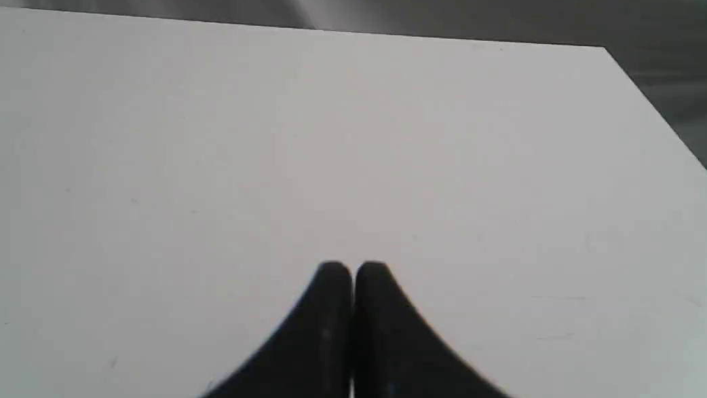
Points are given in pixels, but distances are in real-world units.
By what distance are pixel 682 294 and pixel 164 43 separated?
0.50 metres

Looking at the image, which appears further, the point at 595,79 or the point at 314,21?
the point at 314,21

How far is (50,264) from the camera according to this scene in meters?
0.35

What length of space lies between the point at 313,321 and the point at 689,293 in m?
0.38

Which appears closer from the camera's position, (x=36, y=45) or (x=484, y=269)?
(x=484, y=269)

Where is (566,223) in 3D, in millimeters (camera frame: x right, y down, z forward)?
(155, 18, 446)

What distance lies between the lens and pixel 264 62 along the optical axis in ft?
1.97

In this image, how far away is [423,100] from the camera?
577mm

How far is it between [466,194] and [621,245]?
11.2 cm

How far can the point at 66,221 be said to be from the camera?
1.253 feet

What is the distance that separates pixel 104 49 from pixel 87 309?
335mm

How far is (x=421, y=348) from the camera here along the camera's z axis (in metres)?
0.09

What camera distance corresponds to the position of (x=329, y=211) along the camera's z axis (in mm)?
422

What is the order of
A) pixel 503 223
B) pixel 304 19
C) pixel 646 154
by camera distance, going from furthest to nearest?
pixel 304 19
pixel 646 154
pixel 503 223

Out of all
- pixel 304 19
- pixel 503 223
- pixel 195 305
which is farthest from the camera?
pixel 304 19

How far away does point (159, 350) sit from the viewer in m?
0.31

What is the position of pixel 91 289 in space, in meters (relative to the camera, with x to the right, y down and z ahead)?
(-0.146, 0.050, 0.340)

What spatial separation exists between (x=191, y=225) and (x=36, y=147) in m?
0.14

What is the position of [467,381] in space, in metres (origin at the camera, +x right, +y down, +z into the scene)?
(0.015, 0.023, 0.078)

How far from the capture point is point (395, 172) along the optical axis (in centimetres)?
47.1

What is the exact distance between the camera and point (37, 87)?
1.665ft

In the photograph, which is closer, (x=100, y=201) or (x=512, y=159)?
(x=100, y=201)

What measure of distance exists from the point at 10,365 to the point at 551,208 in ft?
1.19
